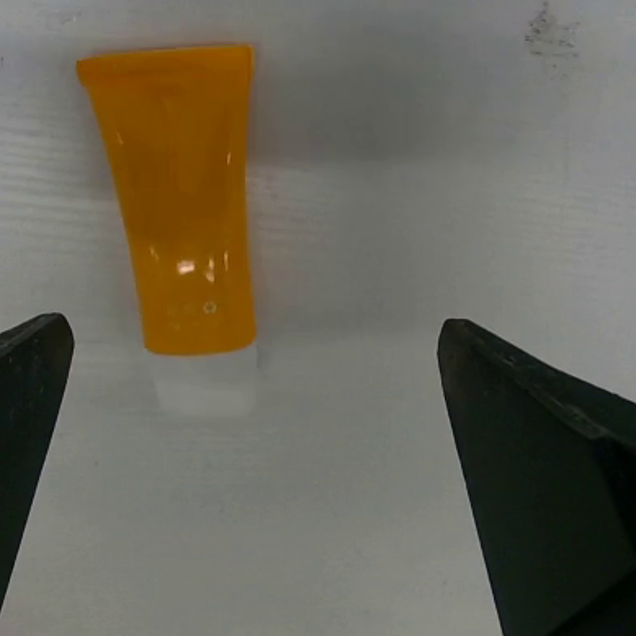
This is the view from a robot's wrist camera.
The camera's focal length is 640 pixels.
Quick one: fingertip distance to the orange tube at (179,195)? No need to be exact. Roughly 0.05 meters.
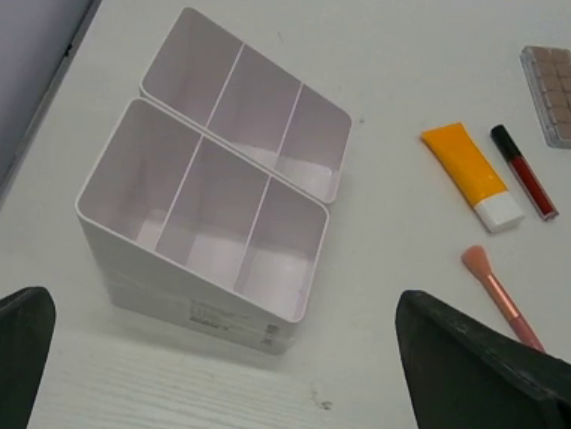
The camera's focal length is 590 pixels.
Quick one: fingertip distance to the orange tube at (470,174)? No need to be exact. Roughly 0.42 meters.
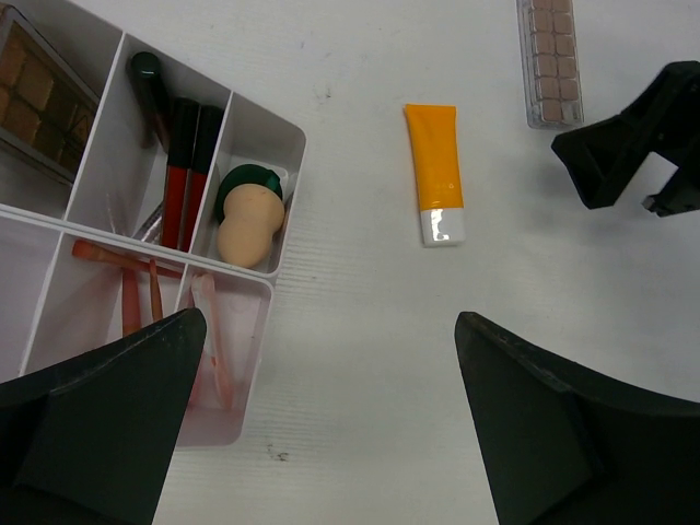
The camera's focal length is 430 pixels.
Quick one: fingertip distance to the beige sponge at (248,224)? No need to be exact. Roughly 0.12 meters.
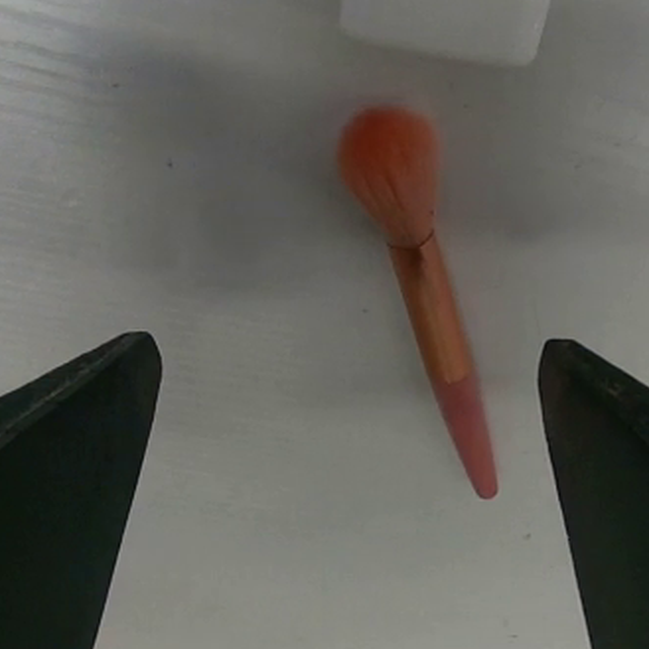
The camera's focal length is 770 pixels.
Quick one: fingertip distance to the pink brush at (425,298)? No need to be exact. Roughly 0.03 meters.
